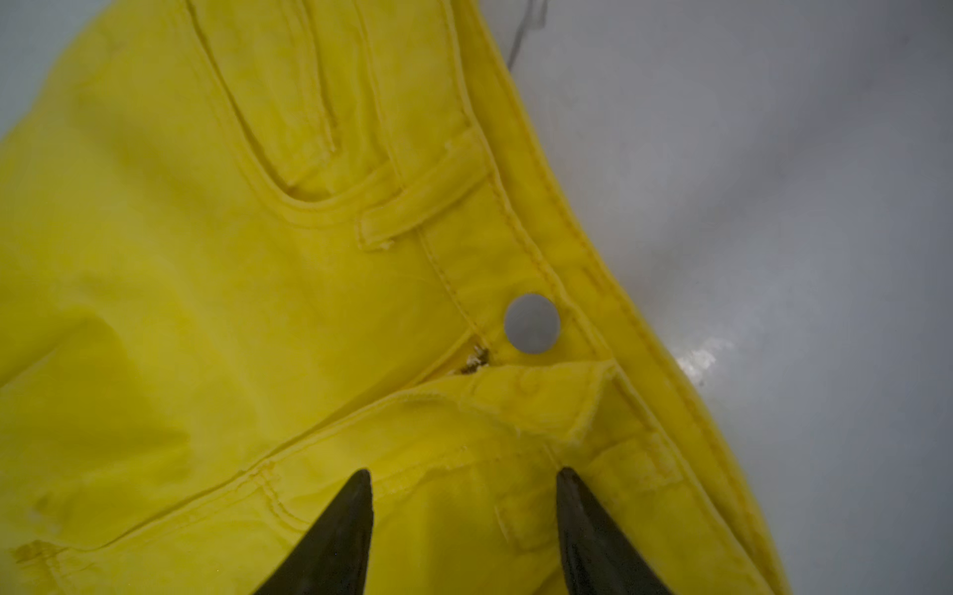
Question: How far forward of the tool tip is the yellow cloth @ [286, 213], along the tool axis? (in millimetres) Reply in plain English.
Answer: Projected onto the approach axis, the distance from the fingertips to the yellow cloth comes to 61 mm.

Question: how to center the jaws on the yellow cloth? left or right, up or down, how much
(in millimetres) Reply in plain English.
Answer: Along its own axes, the gripper should go toward the yellow cloth by 63 mm to the left and 58 mm up.

